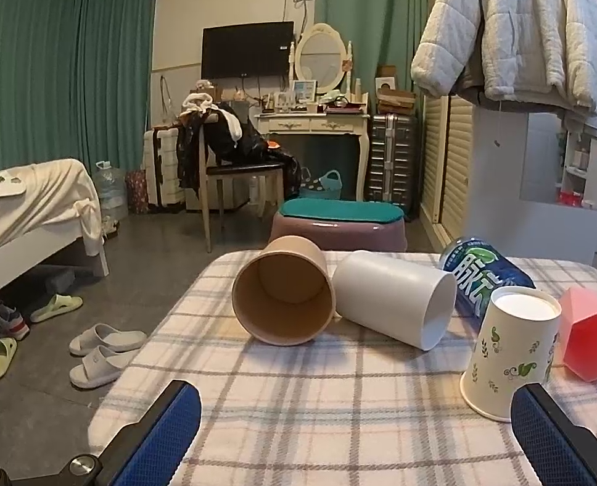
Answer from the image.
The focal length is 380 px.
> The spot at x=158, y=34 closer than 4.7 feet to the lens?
no
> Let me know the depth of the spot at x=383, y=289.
1.0 feet
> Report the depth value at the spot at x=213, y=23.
8.9 feet
